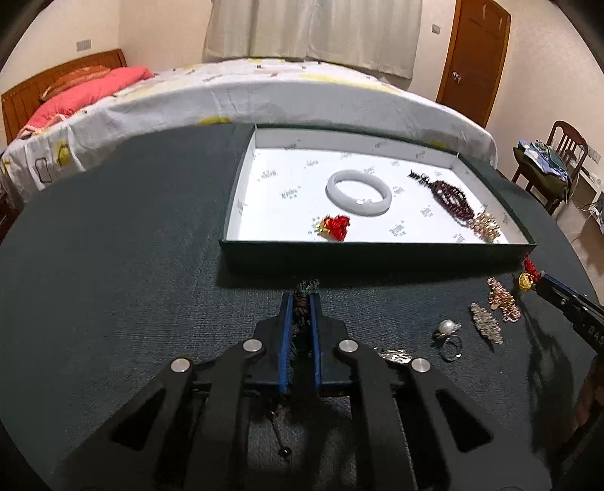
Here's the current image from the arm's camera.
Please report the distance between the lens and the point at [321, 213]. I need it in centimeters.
20.7 cm.

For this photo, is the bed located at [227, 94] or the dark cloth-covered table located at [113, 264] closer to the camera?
The dark cloth-covered table.

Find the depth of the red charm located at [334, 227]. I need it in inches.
7.1 in.

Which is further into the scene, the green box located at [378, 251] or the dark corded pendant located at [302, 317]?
The green box.

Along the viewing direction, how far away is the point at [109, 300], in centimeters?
12.6 cm.

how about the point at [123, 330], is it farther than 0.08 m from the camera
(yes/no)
Yes.

